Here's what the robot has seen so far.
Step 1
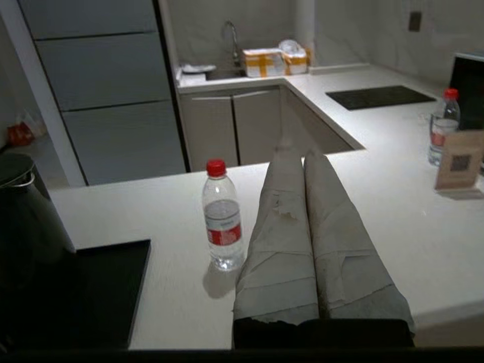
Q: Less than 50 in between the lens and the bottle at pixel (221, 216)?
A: yes
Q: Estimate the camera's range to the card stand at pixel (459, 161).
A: The card stand at pixel (459, 161) sits about 29.1 in away.
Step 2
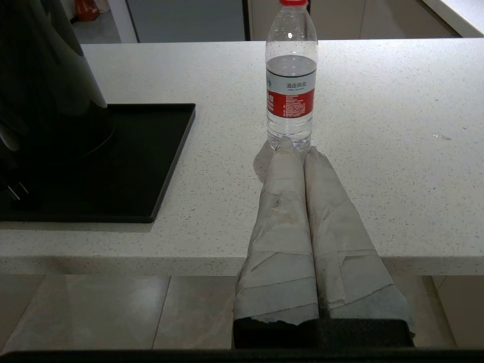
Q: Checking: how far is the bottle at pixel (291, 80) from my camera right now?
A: Depth: 15.3 in.
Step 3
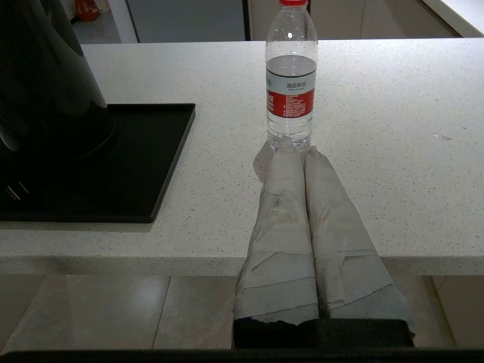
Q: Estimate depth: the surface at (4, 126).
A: Around 16.7 in.
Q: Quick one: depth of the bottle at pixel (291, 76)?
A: I'd say 15.1 in.
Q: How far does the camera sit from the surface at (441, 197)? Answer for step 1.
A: The surface at (441, 197) sits about 29.3 in away.
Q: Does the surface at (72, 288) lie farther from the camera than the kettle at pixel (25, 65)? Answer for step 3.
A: yes
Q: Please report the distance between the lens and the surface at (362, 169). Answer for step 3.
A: Its depth is about 16.7 in.
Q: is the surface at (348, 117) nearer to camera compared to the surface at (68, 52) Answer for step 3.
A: no
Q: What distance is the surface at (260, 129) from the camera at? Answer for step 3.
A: 20.1 in or so.
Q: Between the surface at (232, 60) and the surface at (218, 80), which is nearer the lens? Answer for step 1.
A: The surface at (218, 80) is closer.
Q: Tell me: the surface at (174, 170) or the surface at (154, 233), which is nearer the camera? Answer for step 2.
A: It's the surface at (154, 233).
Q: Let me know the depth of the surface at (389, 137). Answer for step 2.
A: 18.4 in from the camera.
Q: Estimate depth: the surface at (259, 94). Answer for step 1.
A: Somewhere near 80.3 in.
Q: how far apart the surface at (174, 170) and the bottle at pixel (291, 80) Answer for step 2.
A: The distance is about 7.8 in.
